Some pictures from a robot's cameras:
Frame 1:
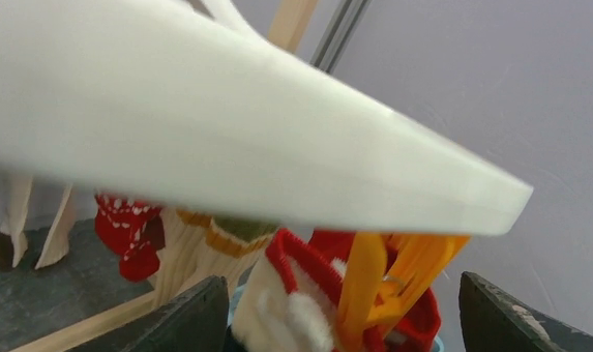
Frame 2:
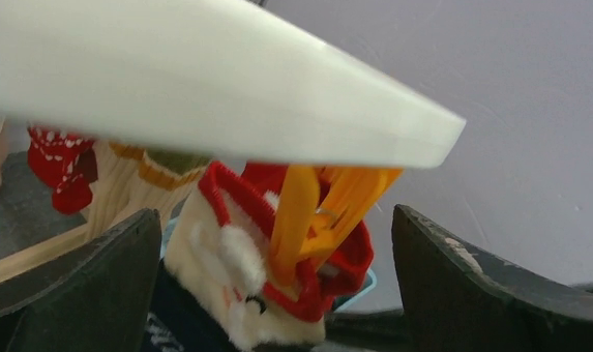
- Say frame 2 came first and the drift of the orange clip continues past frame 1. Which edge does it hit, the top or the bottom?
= the bottom
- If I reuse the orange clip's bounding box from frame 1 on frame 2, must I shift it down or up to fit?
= up
